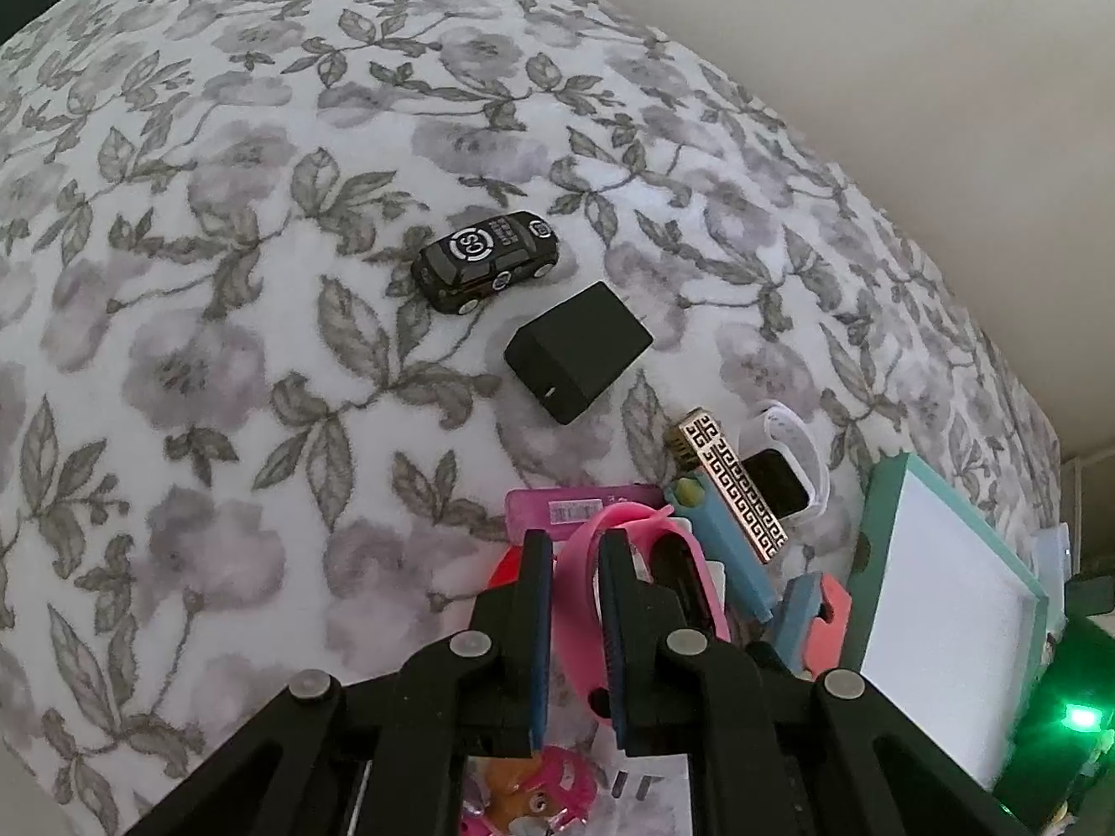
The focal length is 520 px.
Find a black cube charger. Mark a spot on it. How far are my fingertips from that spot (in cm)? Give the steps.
Where the fingertips would meet: at (567, 547), depth: about 13.1 cm
Black cube charger: at (577, 349), depth: about 20.9 cm
Forward = object depth - fingertip depth = 20.9 - 13.1 = 7.8 cm
Right of the fingertips: about 0.4 cm
Down from the fingertips: about -6.1 cm
Total distance = sqrt(forward^2 + right^2 + down^2) = sqrt(7.8^2 + 0.4^2 + (-6.1)^2) = 9.9 cm
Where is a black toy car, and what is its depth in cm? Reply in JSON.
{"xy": [461, 269], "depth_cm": 20.7}
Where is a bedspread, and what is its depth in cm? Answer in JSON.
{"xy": [200, 459], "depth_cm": 16.8}
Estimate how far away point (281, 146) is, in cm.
22.1
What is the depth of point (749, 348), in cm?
27.9
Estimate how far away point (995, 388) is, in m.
0.394
